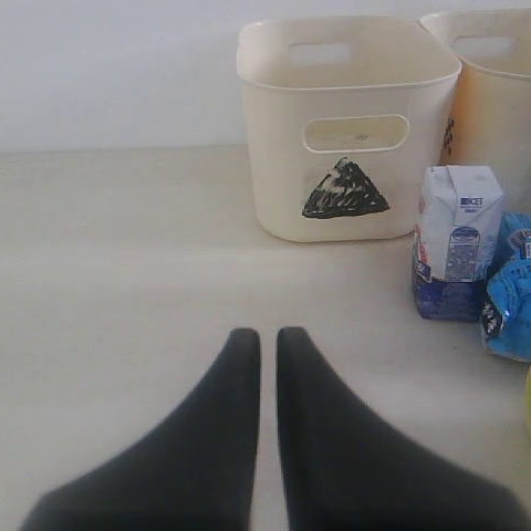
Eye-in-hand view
(1) Measured only along the gripper's pointing direction, how far away from the fingertips is the triangle bin at (339, 165)?
Solution: Looking down the gripper's axis, the fingertips are behind the triangle bin at (339, 165) by 0.327 m.
(2) Lateral offset, tool tip to the triangle bin at (339, 165)?
Solution: The left-right offset of the triangle bin at (339, 165) with respect to the end effector is 0.053 m to the right.
(3) State the lateral offset of the white carton at (456, 238) with respect to the gripper tips.
Solution: The left/right gap between the gripper fingers and the white carton at (456, 238) measures 0.115 m to the right.
(4) How far is the white carton at (456, 238) beyond where the jaws currently end, along the gripper axis?
Solution: Along where the gripper points, the separation between its tips and the white carton at (456, 238) is 0.221 m.
